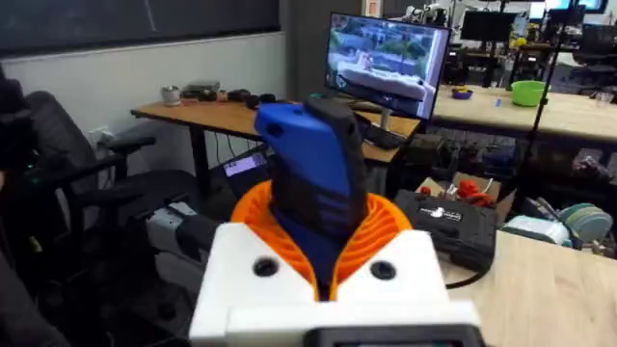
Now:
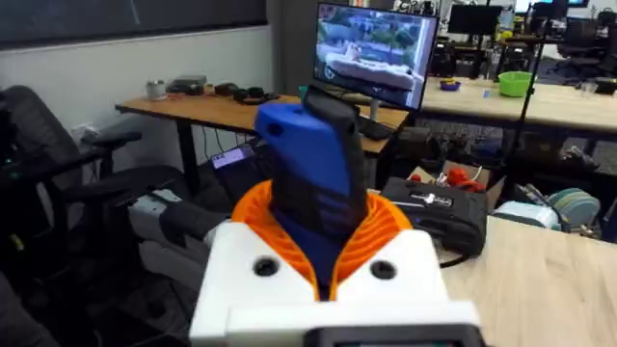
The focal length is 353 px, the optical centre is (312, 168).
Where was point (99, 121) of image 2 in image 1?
[115, 126]
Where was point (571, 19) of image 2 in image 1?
[587, 26]
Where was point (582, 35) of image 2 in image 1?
[599, 42]
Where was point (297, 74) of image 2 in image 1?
[309, 82]
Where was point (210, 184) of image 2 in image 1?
[221, 188]
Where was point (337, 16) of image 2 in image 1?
[350, 26]
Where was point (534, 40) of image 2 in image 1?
[548, 48]
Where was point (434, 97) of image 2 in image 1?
[445, 106]
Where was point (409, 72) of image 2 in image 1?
[420, 83]
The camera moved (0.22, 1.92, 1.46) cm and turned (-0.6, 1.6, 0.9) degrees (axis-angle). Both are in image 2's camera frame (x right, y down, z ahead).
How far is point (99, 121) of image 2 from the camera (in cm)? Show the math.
Same point in image 1: (115, 126)
Lens distortion: small
Corrected for the turn = (115, 126) rotated by (0.6, -1.6, -0.9) degrees = (101, 125)
Shift in y = 125 - 121 = 4 px, too small to triangulate
Depth: about 213.4 cm
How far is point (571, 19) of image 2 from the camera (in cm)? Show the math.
Same point in image 1: (587, 26)
Lens distortion: small
Corrected for the turn = (587, 26) rotated by (0.6, -1.6, -0.9) degrees = (570, 21)
Shift in y = 21 - 19 = 2 px, too small to triangulate
Depth: about 588.7 cm
